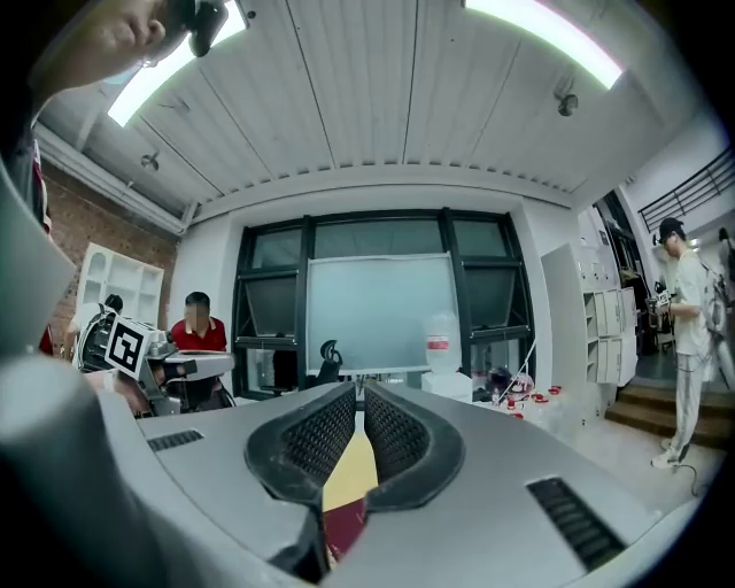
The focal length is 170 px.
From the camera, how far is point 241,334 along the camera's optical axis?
186.3cm

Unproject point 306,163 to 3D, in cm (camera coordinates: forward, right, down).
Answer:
(152.0, -61.5, -139.6)

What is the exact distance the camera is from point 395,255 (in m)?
1.870

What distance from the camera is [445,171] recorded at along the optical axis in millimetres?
1552

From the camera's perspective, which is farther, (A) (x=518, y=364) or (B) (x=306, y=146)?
(A) (x=518, y=364)

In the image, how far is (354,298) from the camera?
1831 mm

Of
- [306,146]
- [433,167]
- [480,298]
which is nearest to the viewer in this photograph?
[306,146]

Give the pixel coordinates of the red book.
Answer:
[342,528]

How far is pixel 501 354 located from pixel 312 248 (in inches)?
104.77

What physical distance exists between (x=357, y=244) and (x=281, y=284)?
1014mm

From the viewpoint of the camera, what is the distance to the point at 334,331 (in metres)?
1.791

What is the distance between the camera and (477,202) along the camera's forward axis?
67.60 inches

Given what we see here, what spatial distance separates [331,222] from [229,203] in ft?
4.460

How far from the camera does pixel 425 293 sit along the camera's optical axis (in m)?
1.795

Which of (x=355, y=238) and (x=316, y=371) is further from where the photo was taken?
(x=355, y=238)

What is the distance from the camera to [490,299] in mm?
1791

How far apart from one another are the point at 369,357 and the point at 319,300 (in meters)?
0.799

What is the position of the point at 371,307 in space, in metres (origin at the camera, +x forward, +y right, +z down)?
(1.805, 0.070, 0.110)
